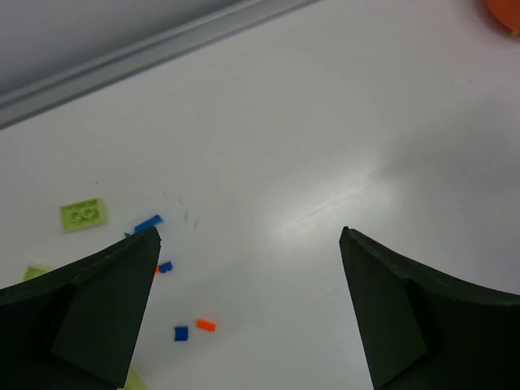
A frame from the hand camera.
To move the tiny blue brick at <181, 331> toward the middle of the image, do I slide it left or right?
right
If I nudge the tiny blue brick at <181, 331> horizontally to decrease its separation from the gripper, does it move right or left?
right
